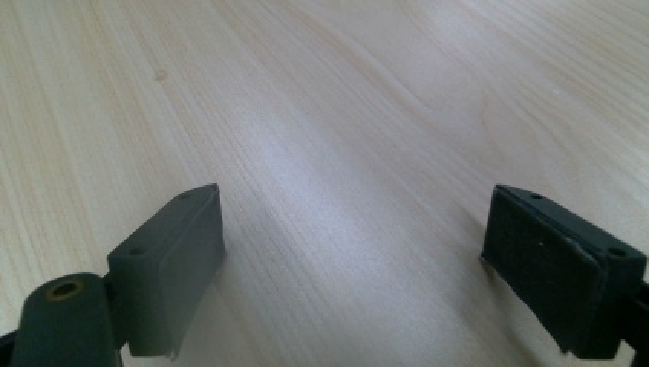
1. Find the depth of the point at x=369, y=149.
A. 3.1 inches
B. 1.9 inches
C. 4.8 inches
C
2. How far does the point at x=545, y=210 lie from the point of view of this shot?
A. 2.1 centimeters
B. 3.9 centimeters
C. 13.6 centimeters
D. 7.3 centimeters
D
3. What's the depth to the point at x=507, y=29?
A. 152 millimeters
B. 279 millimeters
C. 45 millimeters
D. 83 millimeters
A
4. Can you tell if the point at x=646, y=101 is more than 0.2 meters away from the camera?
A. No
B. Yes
A
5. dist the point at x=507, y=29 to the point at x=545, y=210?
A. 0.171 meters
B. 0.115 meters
B
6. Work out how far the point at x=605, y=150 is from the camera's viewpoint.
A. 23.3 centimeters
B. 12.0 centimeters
B
